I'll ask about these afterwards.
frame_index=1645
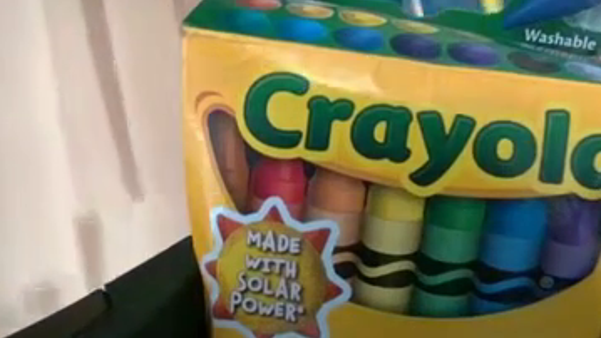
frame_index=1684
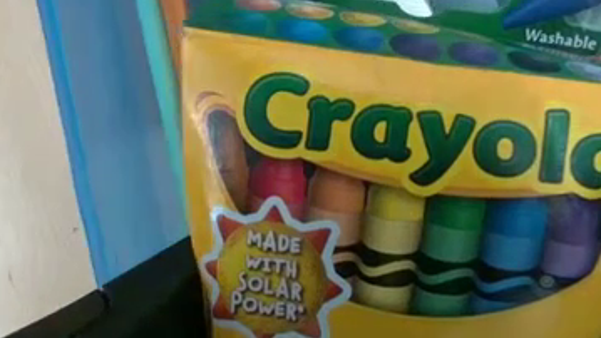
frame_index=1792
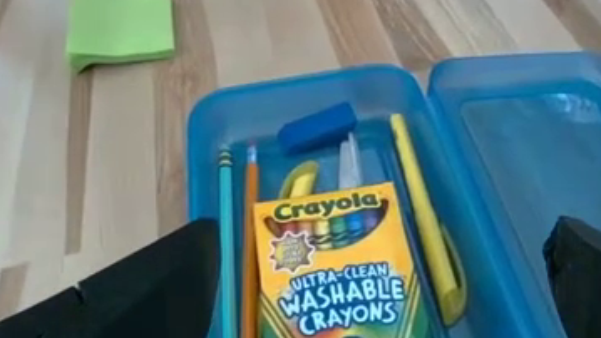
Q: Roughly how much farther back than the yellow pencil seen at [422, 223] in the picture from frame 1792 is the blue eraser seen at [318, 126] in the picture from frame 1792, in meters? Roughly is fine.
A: 0.05
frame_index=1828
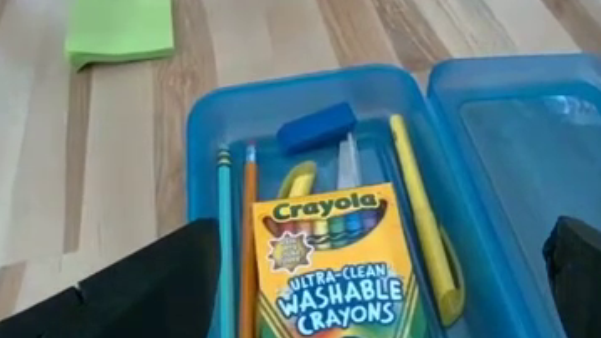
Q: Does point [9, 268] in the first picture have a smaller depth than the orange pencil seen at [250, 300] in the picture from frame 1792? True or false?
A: false
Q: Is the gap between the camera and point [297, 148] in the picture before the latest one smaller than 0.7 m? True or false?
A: true
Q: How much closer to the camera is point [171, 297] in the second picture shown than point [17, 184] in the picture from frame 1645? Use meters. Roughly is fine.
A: 0.26
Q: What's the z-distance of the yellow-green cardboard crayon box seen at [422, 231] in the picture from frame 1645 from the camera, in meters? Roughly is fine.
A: 0.07
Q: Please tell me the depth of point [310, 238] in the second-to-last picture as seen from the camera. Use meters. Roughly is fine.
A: 0.26
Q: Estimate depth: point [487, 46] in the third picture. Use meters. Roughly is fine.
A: 0.40
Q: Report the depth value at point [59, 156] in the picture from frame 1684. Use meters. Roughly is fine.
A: 0.18
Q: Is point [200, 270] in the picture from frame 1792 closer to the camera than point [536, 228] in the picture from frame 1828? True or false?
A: true
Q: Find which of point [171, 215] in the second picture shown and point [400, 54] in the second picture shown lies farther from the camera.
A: point [171, 215] in the second picture shown
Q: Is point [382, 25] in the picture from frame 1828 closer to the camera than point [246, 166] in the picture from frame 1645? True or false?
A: false
